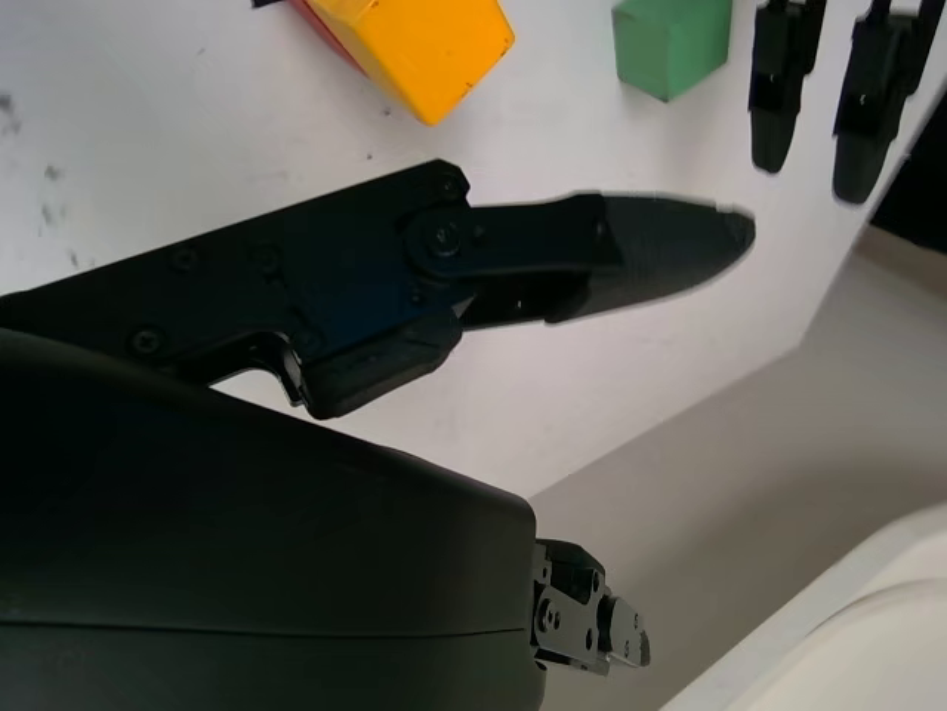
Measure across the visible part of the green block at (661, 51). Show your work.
Physical span ≈ 6.3 cm
Edge pixels: (616, 51), (727, 51)
Span in the image = 727 - 616 = 111 px
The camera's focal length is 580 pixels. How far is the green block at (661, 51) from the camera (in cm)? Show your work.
Depth = focal length · physical span / span in the image = 580 · 6.3 / 111 = 32.9 cm
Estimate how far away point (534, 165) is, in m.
0.382
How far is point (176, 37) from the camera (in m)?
0.239
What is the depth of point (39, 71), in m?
0.224
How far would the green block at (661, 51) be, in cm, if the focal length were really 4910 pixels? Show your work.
Depth = focal length · physical span / span in the image = 4910 · 6.3 / 111 = 278.7 cm
